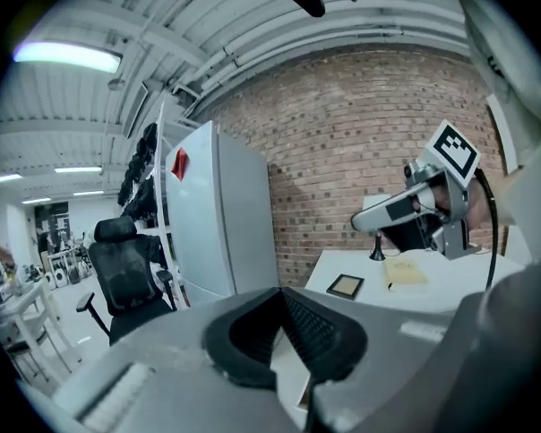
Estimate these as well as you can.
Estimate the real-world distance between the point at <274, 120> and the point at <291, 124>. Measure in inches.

6

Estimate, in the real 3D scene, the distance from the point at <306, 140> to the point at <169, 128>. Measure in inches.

43

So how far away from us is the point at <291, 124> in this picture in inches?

37

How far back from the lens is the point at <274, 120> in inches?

39

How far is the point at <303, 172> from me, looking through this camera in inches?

37

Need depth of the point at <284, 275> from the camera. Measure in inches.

44

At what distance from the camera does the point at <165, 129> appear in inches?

32

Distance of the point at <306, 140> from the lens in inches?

35

